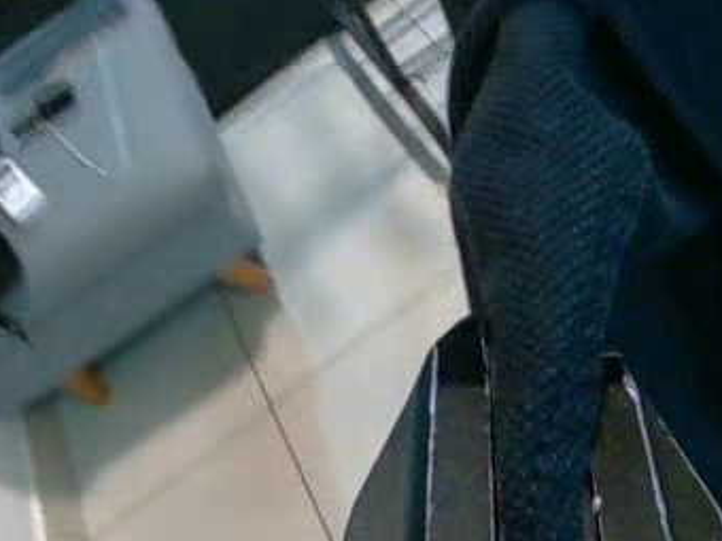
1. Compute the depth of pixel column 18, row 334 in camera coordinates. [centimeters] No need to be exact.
Roughly 111 centimeters from the viewpoint.
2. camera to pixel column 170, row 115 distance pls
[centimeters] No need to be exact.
Maybe 112 centimeters.
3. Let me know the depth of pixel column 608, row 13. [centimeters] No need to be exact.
Estimated at 11 centimeters.
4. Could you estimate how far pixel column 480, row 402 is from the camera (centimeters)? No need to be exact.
Pixel column 480, row 402 sits about 8 centimeters away.
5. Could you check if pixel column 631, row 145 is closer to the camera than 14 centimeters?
yes
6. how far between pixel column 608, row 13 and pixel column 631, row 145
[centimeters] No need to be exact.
Looks like 3 centimeters.
